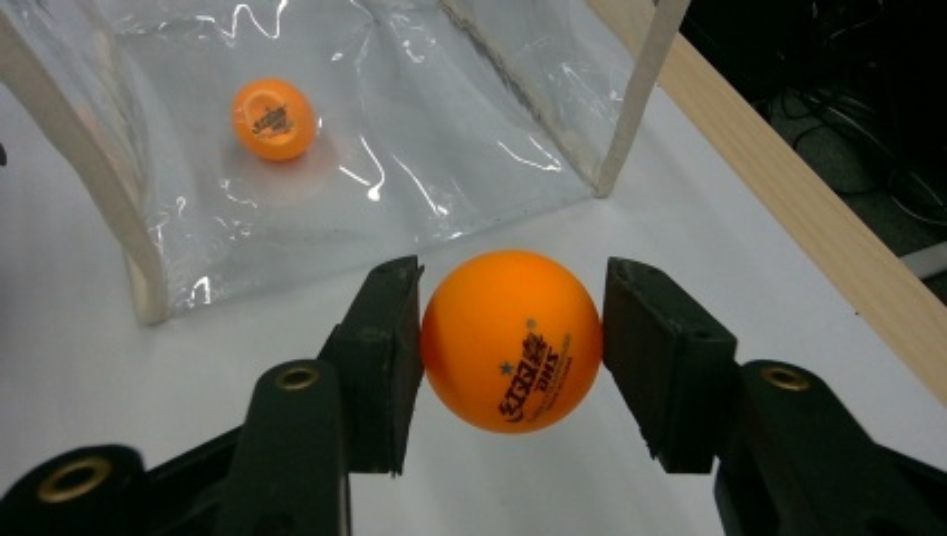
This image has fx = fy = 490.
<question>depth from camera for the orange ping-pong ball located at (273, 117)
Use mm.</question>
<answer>Approximately 238 mm.</answer>
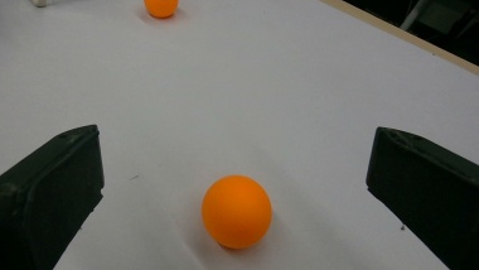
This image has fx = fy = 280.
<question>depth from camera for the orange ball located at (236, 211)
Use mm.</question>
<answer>Approximately 143 mm.</answer>
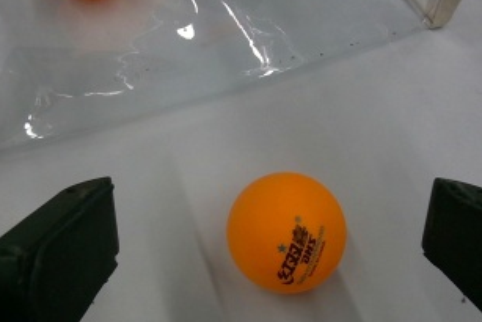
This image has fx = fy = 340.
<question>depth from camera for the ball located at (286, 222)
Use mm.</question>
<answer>Approximately 98 mm.</answer>
